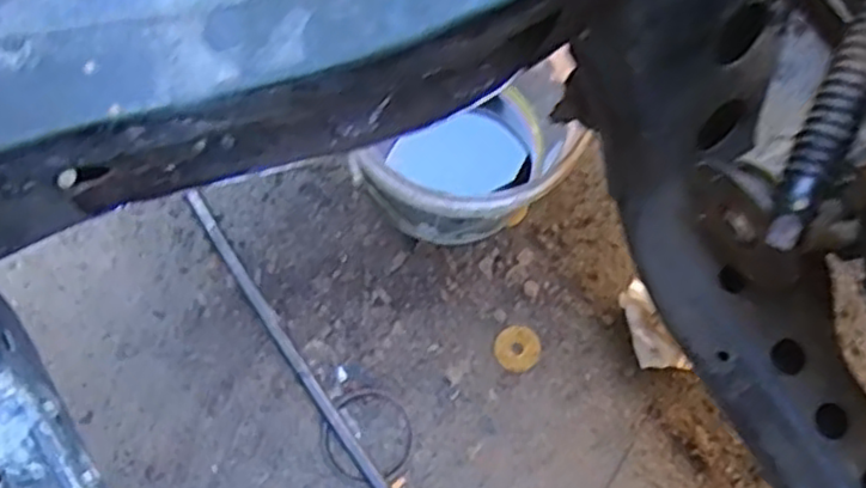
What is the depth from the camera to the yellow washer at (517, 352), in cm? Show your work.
Opposite edges: (493, 349), (541, 349)
Real size parallel to the image plane ≈ 6.2 cm
Size in the image = 541 − 493 = 48 px
Focal length ≈ 790 px
Depth = focal length × real size ÷ size in the image = 790 × 6.2 ÷ 48 = 102.0 cm
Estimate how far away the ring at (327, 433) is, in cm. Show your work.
Opposite edges: (365, 388), (365, 482)
Real size parallel to the image plane ≈ 11.6 cm
Size in the image = 482 − 388 = 94 px
Depth = focal length × real size ÷ size in the image = 790 × 11.6 ÷ 94 = 97.5 cm
